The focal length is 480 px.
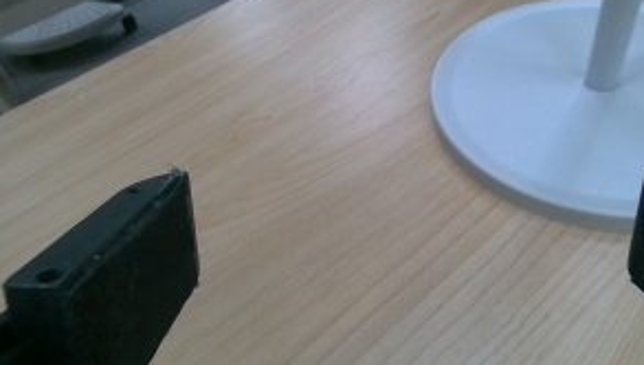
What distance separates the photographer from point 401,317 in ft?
0.725

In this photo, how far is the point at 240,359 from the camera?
227mm

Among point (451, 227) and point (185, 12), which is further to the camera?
point (185, 12)

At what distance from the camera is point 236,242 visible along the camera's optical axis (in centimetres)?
27.2

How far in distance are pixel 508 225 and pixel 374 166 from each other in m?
0.086

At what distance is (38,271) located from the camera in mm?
65

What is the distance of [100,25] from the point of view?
1701 mm

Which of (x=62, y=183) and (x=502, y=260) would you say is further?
(x=62, y=183)

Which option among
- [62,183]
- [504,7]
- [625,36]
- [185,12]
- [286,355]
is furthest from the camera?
[185,12]

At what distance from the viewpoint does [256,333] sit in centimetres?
23.3

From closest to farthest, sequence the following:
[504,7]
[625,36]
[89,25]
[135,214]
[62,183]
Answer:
[135,214]
[625,36]
[62,183]
[504,7]
[89,25]

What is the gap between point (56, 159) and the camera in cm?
36.0

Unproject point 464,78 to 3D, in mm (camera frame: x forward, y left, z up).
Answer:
(306, -95, 69)

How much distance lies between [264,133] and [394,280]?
0.147 meters

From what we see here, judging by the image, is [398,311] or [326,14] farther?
[326,14]

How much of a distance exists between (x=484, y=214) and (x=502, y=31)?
0.517 ft

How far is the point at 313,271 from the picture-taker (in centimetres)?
24.9

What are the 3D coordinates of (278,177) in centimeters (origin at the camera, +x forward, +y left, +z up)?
(29.9, 2.6, 0.4)

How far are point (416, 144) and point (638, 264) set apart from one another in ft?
0.680

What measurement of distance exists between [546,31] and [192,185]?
264 millimetres

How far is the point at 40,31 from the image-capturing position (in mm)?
1681

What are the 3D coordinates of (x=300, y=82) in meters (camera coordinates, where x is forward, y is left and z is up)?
(0.360, 0.016, 0.076)

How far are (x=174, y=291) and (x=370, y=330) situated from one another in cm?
14.8
